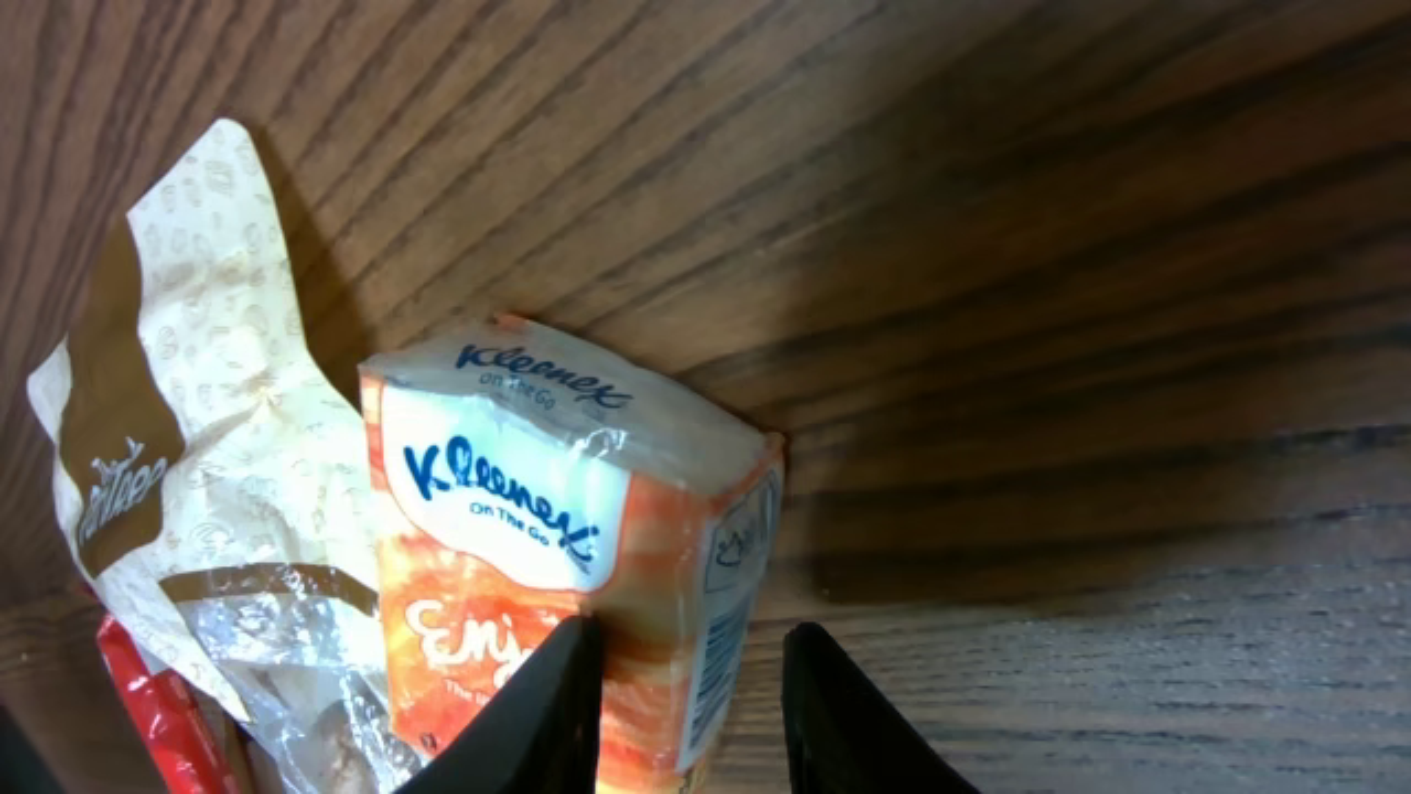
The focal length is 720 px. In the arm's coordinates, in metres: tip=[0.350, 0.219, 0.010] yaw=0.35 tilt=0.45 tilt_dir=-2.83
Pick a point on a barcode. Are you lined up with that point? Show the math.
Barcode: pixel (728, 629)
Where the gripper would land: (698, 657)
Error right in the image ≈ 0.003 m
Error up in the image ≈ 0.005 m
Image right, in the arm's axes = (cos(yaw), sin(yaw)) = (cos(0.35), sin(0.35)) = (0.939, 0.343)
Image up, in the arm's axes = (-sin(yaw), cos(yaw)) = (-0.343, 0.939)
Move = error right * image right + error up * image up = 0.003 * (0.939, 0.343) + 0.005 * (-0.343, 0.939) = (0.001, 0.006) m
Goal = tip + move = (0.350, 0.219) + (0.001, 0.006) = (0.351, 0.225) m
Distance to move = sqrt(0.001^2 + 0.006^2) = 0.006 m
Lined up (within 0.02 m)? 0.006 < 0.02, so yes
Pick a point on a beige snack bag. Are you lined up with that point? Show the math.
Beige snack bag: pixel (212, 508)
Where the gripper would land: (698, 657)
Error right in the image ≈ -0.096 m
Error up in the image ≈ -0.001 m
Image right, in the arm's axes = (cos(yaw), sin(yaw)) = (cos(0.35), sin(0.35)) = (0.939, 0.343)
Image up, in the arm's axes = (-sin(yaw), cos(yaw)) = (-0.343, 0.939)
Move = error right * image right + error up * image up = -0.096 * (0.939, 0.343) + (-0.001) * (-0.343, 0.939) = (-0.090, -0.034) m
Goal = tip + move = (0.350, 0.219) + (-0.090, -0.034) = (0.260, 0.185) m
Distance to move = sqrt((-0.090)^2 + (-0.034)^2) = 0.096 m
Lined up (within 0.02 m)? 0.096 >= 0.02, so no
